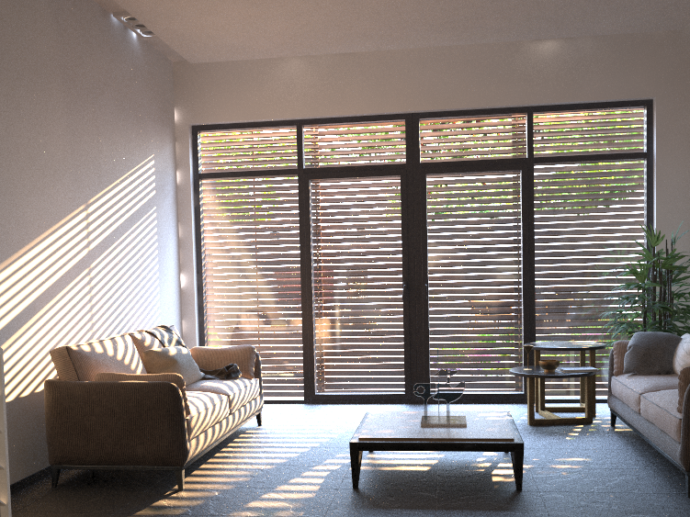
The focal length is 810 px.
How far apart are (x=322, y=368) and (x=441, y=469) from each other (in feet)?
10.4

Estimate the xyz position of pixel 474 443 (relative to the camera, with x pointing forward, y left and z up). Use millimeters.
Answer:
(4833, -778, -1113)

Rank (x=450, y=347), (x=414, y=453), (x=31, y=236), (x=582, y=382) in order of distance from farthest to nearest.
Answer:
1. (x=450, y=347)
2. (x=582, y=382)
3. (x=414, y=453)
4. (x=31, y=236)

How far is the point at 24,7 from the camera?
5477mm

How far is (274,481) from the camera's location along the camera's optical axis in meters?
5.14

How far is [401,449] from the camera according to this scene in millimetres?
4895

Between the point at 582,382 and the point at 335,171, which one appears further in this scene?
the point at 335,171

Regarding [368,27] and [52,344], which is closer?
[52,344]

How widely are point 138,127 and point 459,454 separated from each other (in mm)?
4075

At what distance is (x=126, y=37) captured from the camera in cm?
724

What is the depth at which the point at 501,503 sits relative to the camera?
179 inches

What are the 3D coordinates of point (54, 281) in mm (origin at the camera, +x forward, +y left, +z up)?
(5680, 2045, -161)

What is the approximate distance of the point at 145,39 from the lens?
25.1ft

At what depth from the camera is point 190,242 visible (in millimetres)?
8410

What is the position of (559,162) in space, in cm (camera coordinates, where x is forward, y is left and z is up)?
(808, -209, 93)

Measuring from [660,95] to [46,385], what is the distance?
6.06m

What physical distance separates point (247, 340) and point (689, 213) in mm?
4501

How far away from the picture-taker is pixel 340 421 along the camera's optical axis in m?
7.28

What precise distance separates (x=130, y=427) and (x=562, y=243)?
485 centimetres

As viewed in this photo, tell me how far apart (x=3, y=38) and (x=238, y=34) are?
2415 millimetres

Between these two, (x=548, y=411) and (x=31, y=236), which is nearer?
(x=31, y=236)

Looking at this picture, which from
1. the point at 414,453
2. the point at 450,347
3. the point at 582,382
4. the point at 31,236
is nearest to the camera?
the point at 31,236

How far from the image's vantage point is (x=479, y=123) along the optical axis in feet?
27.1
